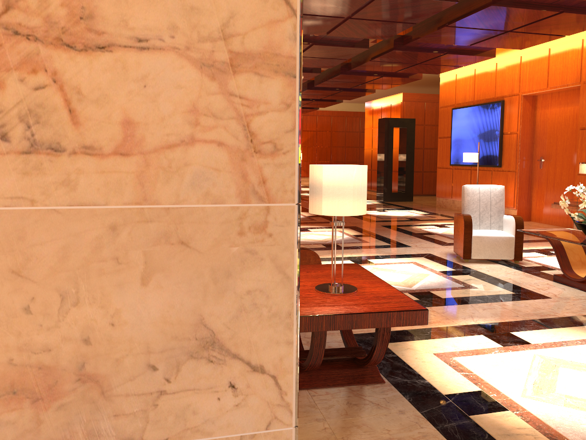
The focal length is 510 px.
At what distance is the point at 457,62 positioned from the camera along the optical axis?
10452mm

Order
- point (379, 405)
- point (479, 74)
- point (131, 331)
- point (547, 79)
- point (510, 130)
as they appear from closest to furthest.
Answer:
1. point (131, 331)
2. point (379, 405)
3. point (547, 79)
4. point (510, 130)
5. point (479, 74)

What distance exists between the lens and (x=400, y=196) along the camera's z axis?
1531 cm

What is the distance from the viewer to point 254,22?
1.24m

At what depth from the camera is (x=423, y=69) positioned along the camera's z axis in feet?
37.1

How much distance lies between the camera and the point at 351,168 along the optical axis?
278cm

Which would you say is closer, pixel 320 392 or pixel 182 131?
pixel 182 131

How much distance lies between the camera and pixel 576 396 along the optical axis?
283 cm

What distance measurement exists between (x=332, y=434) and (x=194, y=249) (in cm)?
159

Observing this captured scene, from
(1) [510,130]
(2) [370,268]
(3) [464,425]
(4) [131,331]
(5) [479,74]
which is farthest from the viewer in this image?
(5) [479,74]

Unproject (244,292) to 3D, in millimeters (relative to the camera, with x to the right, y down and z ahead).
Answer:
(-124, 235, 1285)

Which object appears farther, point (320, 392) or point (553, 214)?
point (553, 214)

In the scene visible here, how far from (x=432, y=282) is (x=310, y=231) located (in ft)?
12.6

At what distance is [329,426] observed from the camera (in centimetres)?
249

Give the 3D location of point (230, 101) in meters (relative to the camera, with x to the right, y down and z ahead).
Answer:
(-0.15, -0.24, 1.24)

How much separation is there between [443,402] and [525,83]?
9.25m

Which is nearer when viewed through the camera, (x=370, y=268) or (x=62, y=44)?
(x=62, y=44)

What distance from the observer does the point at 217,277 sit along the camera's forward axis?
1.27 meters

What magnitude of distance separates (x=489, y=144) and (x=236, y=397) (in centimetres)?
1128

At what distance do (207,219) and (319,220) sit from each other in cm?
939

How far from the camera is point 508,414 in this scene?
2622 millimetres

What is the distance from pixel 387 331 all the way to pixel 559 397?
3.42 ft

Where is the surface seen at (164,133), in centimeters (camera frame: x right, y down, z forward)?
(-31, -16, 121)
